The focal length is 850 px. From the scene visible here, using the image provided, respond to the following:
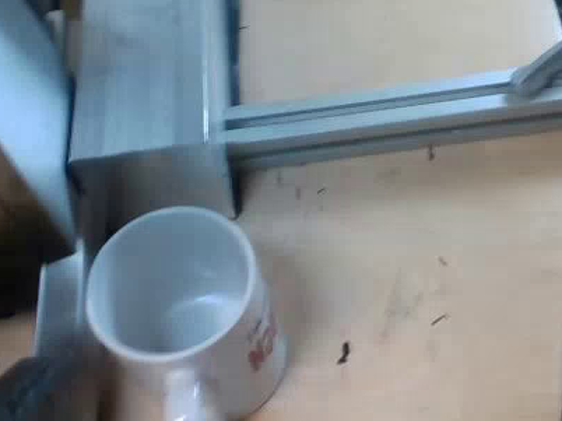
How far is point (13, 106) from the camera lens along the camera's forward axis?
16.57 inches

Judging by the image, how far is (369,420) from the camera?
444 millimetres

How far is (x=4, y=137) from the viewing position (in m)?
0.406

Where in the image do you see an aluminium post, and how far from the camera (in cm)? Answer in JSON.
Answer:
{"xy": [144, 35], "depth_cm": 51.4}

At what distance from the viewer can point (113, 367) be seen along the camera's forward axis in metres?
0.485

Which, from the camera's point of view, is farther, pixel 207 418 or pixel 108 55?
pixel 108 55

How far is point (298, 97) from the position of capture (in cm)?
57.1

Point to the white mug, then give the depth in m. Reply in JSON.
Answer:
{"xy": [186, 309], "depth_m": 0.471}

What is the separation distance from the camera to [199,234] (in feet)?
1.406

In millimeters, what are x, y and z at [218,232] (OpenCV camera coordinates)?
(-31, 11, 419)

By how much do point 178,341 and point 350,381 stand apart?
95 millimetres

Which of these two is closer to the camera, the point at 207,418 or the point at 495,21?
the point at 207,418

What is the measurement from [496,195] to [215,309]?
0.589 ft

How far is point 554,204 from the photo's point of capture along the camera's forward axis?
496 millimetres

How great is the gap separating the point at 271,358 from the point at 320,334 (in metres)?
0.046

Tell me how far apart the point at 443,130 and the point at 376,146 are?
0.138 ft

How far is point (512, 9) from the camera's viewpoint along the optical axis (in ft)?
1.912

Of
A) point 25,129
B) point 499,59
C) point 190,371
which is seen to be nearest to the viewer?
point 190,371

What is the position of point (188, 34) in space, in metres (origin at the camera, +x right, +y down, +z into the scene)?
(-0.055, -0.105, 0.509)
